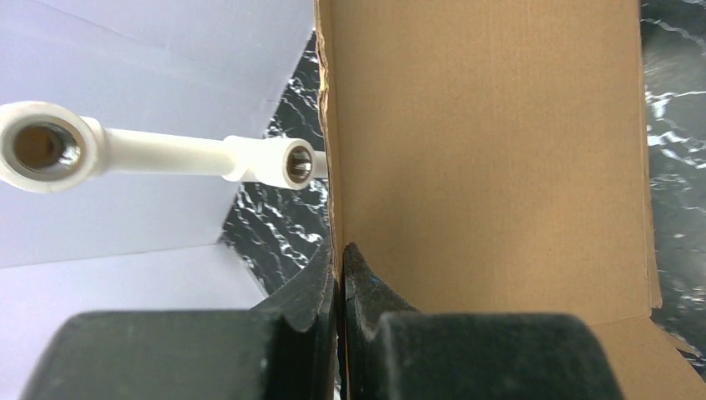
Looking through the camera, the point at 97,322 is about 3.3cm away.
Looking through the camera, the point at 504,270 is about 18.9cm away.
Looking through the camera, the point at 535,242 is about 18.8cm away.
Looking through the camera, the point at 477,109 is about 18.6cm away.
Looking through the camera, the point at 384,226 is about 18.1cm away.
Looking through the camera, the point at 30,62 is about 44.2cm away.
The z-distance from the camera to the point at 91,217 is 61.6cm.
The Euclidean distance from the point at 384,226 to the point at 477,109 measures 7.8cm.
